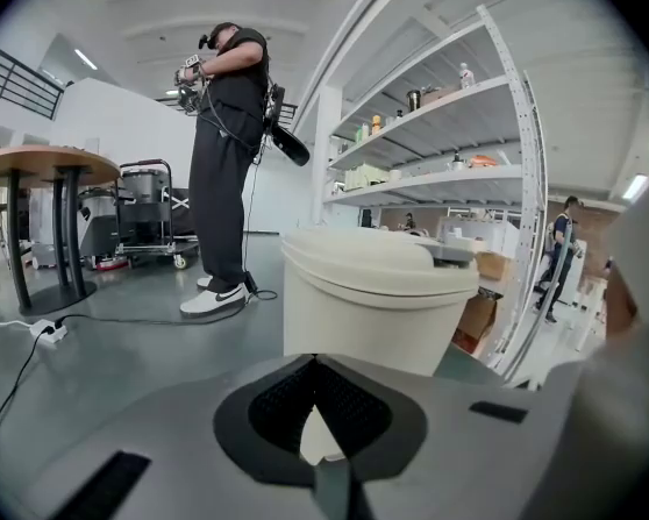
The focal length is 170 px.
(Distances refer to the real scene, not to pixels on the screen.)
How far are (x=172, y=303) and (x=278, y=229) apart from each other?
4.638 meters

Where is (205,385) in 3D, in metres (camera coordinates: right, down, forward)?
(-0.054, 0.057, 0.059)

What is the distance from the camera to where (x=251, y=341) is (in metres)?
0.562

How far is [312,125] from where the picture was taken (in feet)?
9.216

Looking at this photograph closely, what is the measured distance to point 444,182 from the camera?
72.4cm

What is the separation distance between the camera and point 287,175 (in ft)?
15.826

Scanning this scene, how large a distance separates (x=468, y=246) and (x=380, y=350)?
717 mm

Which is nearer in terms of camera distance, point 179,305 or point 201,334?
point 201,334

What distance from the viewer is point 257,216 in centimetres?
481.9

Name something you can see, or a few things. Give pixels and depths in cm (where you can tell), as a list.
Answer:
- shelving (436, 143): 109.9 cm
- person (228, 143)
- round table (43, 168)

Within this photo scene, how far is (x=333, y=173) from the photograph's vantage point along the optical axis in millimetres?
2060

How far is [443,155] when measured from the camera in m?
1.216

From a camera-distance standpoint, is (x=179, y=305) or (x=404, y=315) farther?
(x=179, y=305)

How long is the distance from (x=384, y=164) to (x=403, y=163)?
0.634ft

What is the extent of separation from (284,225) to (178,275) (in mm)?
4283

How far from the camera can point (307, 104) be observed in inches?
97.44

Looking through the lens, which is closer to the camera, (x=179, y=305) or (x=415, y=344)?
(x=415, y=344)

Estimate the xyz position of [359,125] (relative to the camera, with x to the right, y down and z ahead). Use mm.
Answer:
(394, -1439, 1618)
